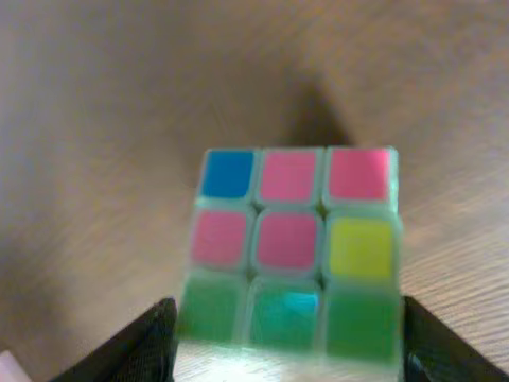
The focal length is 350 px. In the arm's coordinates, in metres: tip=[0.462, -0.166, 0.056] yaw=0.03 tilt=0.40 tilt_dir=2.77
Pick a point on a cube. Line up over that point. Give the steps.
Cube: pixel (291, 171)
Where the gripper would land: (276, 316)
Offset right in the picture ~ 0.001 m
Offset up in the picture ~ 0.039 m
Picture right, in the arm's axes = (cos(yaw), sin(yaw)) = (cos(0.03), sin(0.03)) = (1.000, 0.030)
Picture up, in the arm's axes = (-sin(yaw), cos(yaw)) = (-0.030, 1.000)
Move = offset right * picture right + offset up * picture up = 0.001 * (1.000, 0.030) + 0.039 * (-0.030, 1.000) = (0.000, 0.039) m
New position = tip + move = (0.462, -0.166) + (0.000, 0.039) = (0.462, -0.127) m
Length of the move = sqrt(0.000**2 + 0.039**2) = 0.039 m
Already lined up (within 0.02 m)? 0.039 >= 0.02, so no
